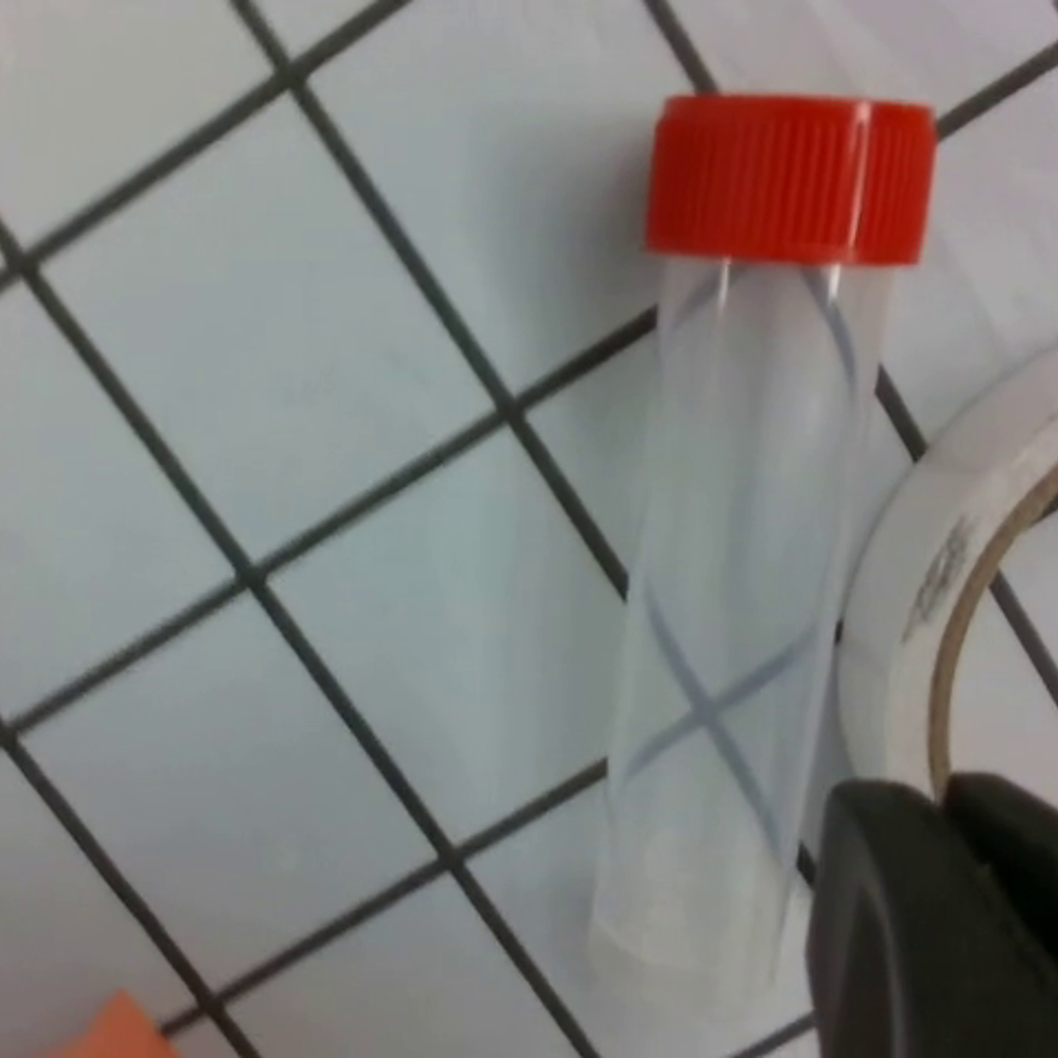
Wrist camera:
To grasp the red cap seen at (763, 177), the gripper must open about 1.6 centimetres.
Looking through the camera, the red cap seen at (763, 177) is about 13.5 centimetres away.
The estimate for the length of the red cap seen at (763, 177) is 2.8 centimetres.
